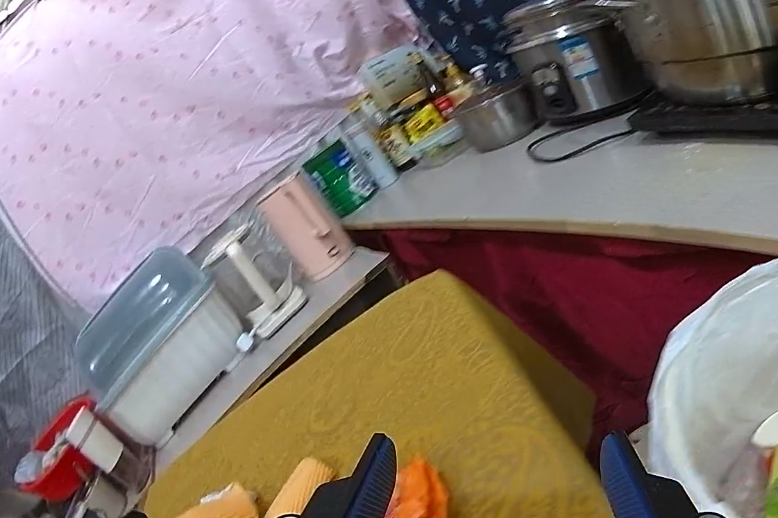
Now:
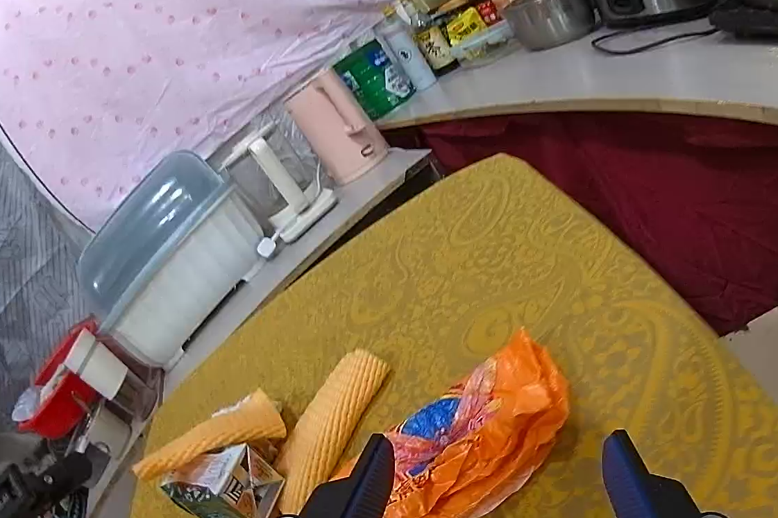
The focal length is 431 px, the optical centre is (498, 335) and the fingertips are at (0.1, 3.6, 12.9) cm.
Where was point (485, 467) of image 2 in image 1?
out of view
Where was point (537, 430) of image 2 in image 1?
out of view
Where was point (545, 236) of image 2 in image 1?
[457, 362]
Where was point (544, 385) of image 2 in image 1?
[427, 498]
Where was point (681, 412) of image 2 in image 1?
out of view
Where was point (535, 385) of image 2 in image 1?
[419, 499]
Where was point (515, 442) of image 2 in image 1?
out of view
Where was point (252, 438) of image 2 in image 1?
out of view
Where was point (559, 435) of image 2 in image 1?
out of view
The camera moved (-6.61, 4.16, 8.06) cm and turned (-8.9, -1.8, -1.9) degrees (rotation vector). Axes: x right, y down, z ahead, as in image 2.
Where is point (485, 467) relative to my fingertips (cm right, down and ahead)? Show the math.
In image 1: out of view, so can't triangulate
Depth ~ 20.9 cm
Right of the camera ~ -0.7 cm
Down from the camera ~ 6.6 cm
From the fingertips = (right, down, depth) - fingertips = (-0.7, 6.6, 20.9) - (0.1, 3.6, 12.9) = (-0.8, 3.0, 8.0) cm
Between the fingers? no
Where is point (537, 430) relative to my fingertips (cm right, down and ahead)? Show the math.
In image 1: out of view, so can't triangulate
Depth ~ 20.5 cm
Right of the camera = (x - centre x) * depth / focal length = (537 - 498) * 20.5 / 431 = 1.9 cm
Down from the camera = (y - centre y) * depth / focal length = (430 - 335) * 20.5 / 431 = 4.5 cm
From the fingertips = (right, down, depth) - fingertips = (1.9, 4.5, 20.5) - (0.1, 3.6, 12.9) = (1.8, 0.9, 7.6) cm
Between the fingers? no
